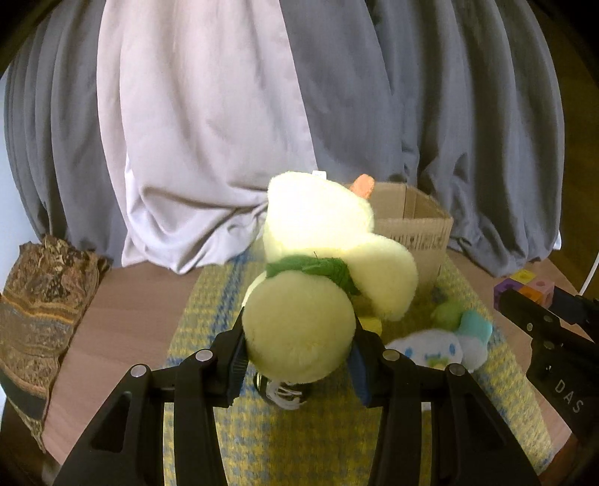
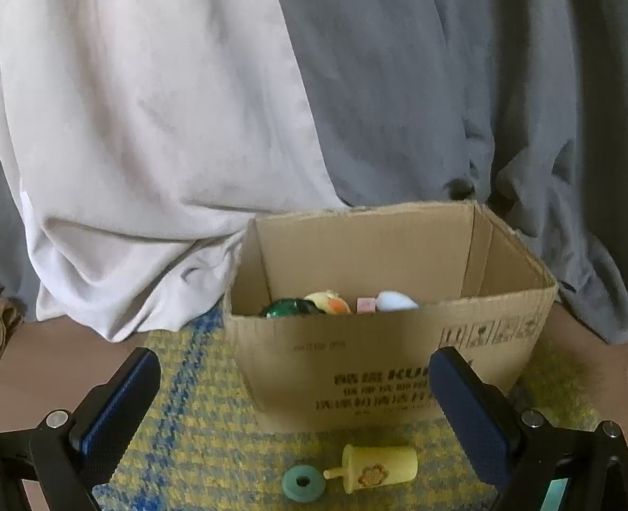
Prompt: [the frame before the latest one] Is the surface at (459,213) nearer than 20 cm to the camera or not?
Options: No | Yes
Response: No

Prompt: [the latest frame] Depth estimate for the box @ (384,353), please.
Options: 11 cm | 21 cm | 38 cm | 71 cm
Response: 21 cm

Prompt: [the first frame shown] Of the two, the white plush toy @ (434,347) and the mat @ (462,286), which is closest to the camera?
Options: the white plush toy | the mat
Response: the white plush toy

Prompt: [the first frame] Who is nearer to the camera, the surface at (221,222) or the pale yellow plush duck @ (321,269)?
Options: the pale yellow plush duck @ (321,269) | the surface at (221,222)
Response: the pale yellow plush duck @ (321,269)

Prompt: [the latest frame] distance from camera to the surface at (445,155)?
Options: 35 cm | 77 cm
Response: 35 cm

